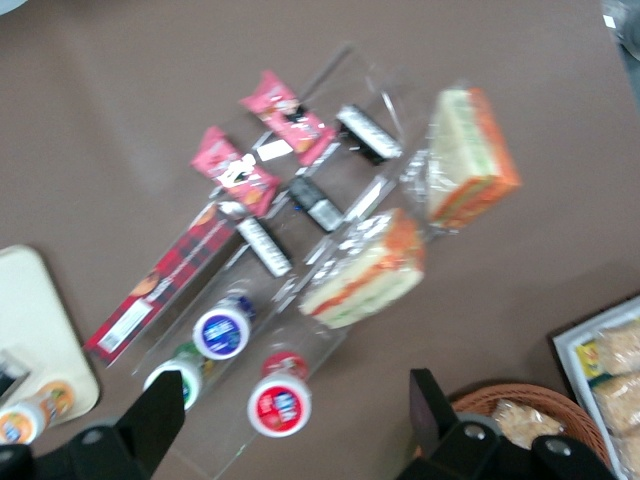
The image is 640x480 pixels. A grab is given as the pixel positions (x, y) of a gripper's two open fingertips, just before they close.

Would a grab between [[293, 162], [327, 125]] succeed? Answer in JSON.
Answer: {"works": false, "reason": "blocked"}

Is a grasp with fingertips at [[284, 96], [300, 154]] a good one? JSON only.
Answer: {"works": false, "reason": "too_narrow"}

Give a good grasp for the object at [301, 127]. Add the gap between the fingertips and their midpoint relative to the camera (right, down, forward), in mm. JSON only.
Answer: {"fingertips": [[271, 141], [307, 103]], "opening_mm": 72, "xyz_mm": [-47, -160, 523]}

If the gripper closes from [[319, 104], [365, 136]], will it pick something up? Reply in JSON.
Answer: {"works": false, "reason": "finger_hits_object"}

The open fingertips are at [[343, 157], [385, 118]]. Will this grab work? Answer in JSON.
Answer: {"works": true}

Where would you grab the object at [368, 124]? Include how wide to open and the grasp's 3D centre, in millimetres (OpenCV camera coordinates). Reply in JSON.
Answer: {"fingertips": [[349, 155], [378, 120]], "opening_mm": 53, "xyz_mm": [46, -121, 452]}

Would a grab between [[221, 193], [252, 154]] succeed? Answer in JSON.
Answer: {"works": true}

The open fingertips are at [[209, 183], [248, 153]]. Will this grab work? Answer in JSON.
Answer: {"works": true}

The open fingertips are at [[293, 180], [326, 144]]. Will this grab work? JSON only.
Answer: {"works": false, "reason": "finger_hits_object"}

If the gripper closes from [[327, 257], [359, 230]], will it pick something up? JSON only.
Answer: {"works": false, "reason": "misses"}

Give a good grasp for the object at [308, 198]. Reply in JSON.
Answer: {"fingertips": [[299, 221], [330, 189]]}

